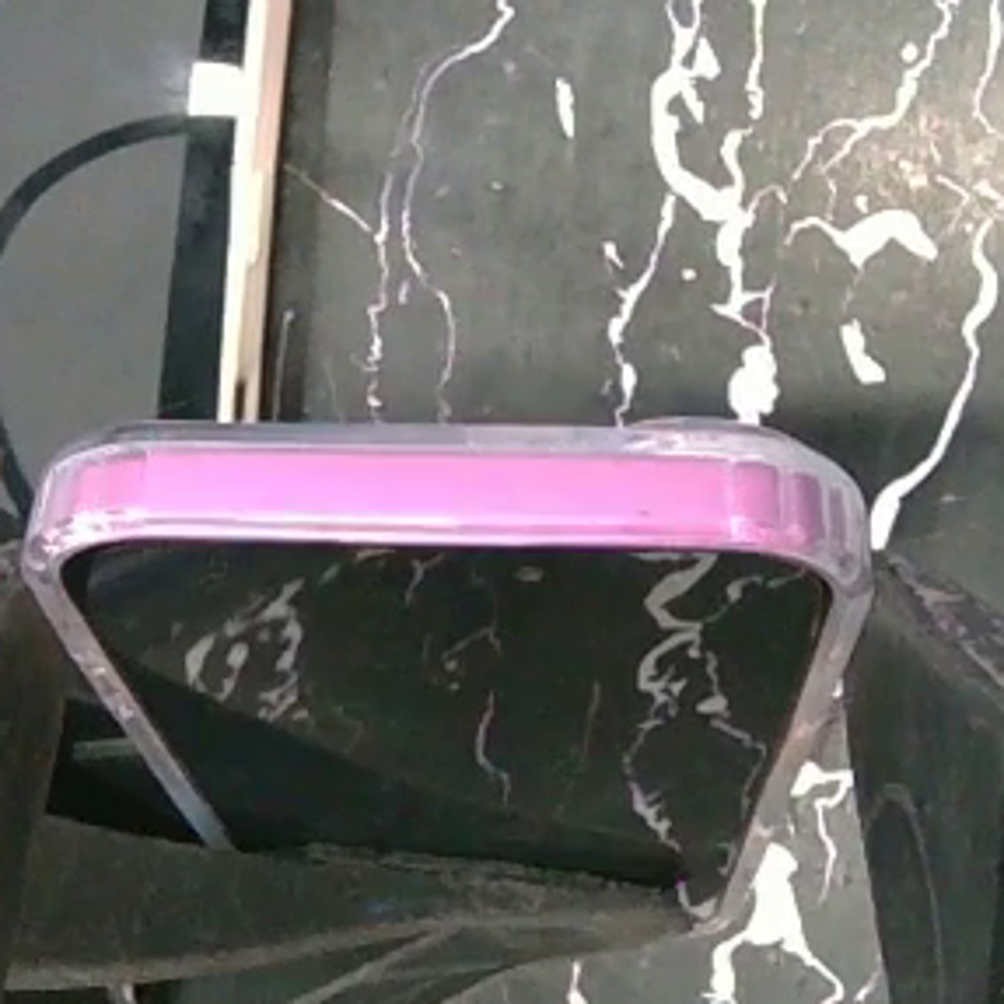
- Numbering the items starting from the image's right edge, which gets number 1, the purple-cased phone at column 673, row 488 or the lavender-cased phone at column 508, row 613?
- the purple-cased phone
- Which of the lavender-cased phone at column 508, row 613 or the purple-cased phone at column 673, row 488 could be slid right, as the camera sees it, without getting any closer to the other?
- the purple-cased phone
